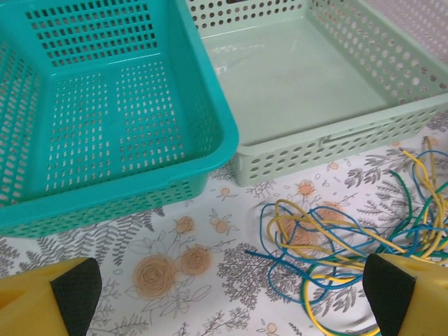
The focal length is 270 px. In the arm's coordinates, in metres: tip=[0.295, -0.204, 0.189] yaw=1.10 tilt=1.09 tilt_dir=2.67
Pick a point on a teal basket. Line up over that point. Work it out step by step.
Teal basket: pixel (117, 125)
Spot straight below the gripper: (234, 328)
Gap right in the picture ≈ -0.152 m
Gap up in the picture ≈ 0.238 m
Picture right, in the arm's axes = (cos(yaw), sin(yaw)) = (cos(1.10), sin(1.10)) = (0.454, 0.891)
Picture up, in the arm's axes = (-sin(yaw), cos(yaw)) = (-0.891, 0.454)
Move = gap right × picture right + gap up × picture up = -0.152 × (0.454, 0.891) + 0.238 × (-0.891, 0.454) = (-0.281, -0.027) m
Goal = tip + move = (0.295, -0.204) + (-0.281, -0.027) = (0.014, -0.231) m
Distance to move = √((-0.281)² + (-0.027)²) = 0.282 m
Already lined up (within 0.02 m)? 0.282 ≥ 0.02, so no
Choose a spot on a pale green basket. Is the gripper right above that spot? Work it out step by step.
Pale green basket: pixel (325, 83)
Spot straight below the gripper: (234, 328)
Gap right in the picture ≈ 0.143 m
Gap up in the picture ≈ 0.310 m
Picture right, in the arm's axes = (cos(yaw), sin(yaw)) = (cos(1.10), sin(1.10)) = (0.454, 0.891)
Picture up, in the arm's axes = (-sin(yaw), cos(yaw)) = (-0.891, 0.454)
Move = gap right × picture right + gap up × picture up = 0.143 × (0.454, 0.891) + 0.310 × (-0.891, 0.454) = (-0.211, 0.268) m
Goal = tip + move = (0.295, -0.204) + (-0.211, 0.268) = (0.084, 0.064) m
Distance to move = √((-0.211)² + 0.268²) = 0.341 m
Lined up (within 0.02 m)? 0.341 ≥ 0.02, so no
